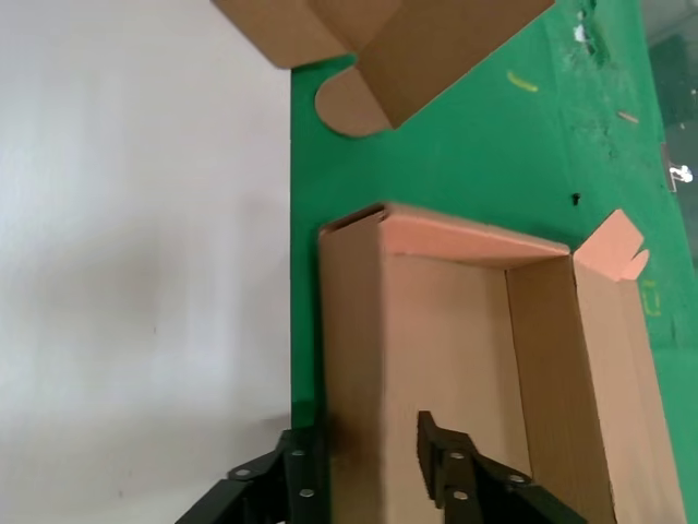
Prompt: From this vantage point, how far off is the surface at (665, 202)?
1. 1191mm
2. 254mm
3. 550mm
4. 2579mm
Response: 3

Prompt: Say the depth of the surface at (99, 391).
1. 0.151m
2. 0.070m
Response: 1

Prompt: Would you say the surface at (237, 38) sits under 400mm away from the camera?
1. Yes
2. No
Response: 1

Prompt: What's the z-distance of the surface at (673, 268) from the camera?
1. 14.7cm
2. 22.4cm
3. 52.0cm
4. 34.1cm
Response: 3

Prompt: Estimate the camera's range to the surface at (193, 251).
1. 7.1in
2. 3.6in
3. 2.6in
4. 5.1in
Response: 1

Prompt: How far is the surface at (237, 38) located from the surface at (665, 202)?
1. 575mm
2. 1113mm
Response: 1

